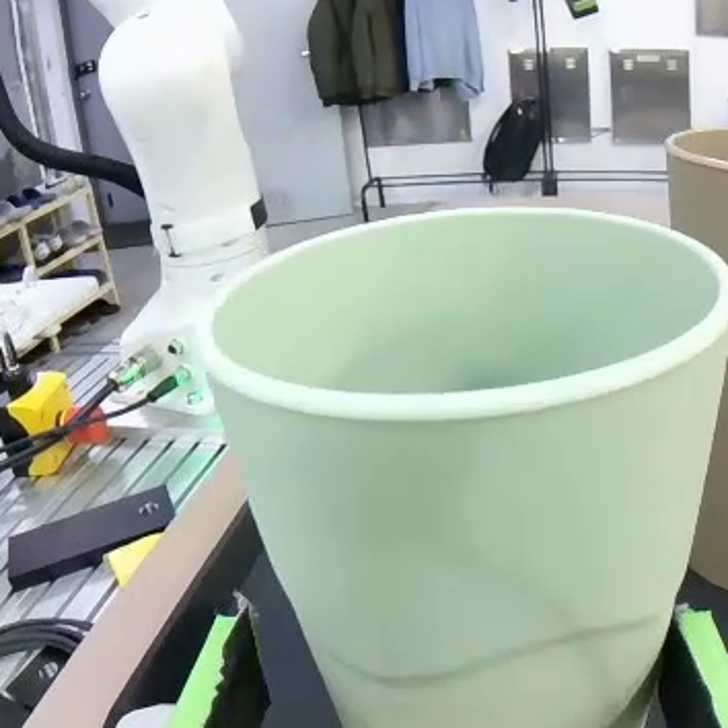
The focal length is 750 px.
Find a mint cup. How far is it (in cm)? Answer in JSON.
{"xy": [459, 430], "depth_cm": 8.2}
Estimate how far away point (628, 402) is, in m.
0.083
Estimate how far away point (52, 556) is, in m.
0.527
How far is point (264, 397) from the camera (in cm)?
9.5
